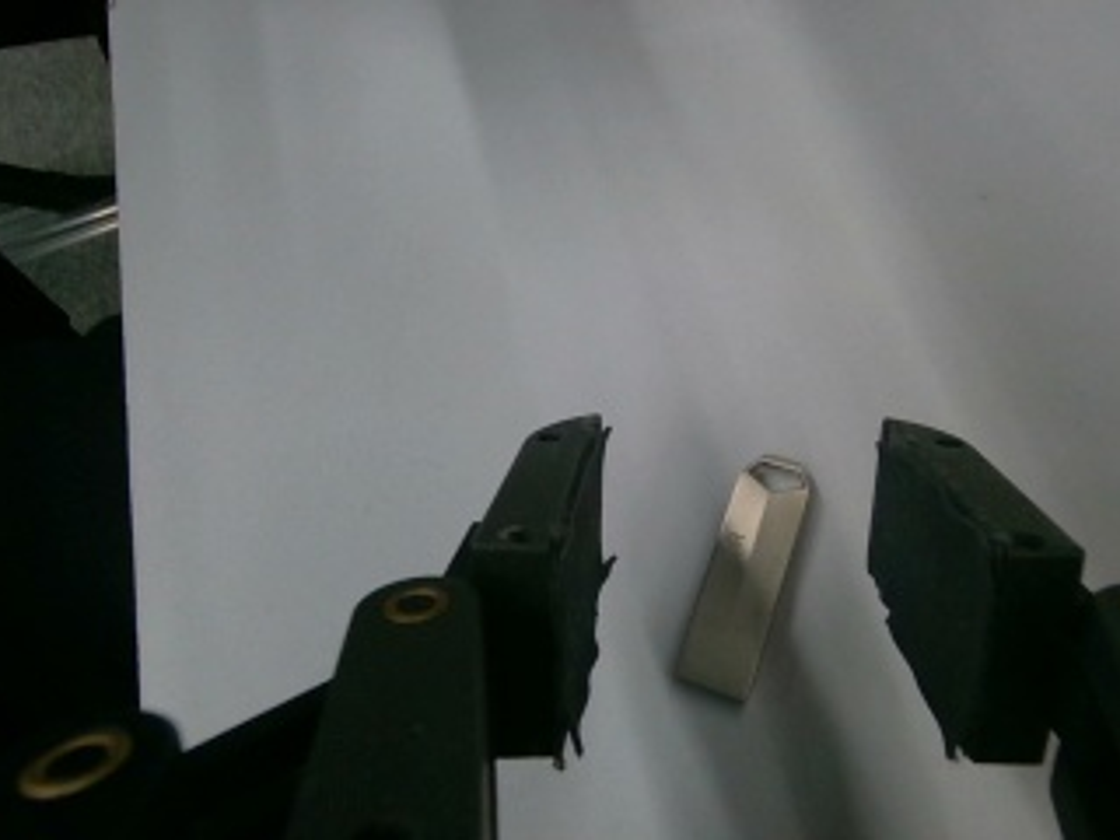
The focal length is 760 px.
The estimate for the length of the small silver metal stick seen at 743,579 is 3.9 cm.
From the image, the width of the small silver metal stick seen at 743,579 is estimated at 1.2 cm.
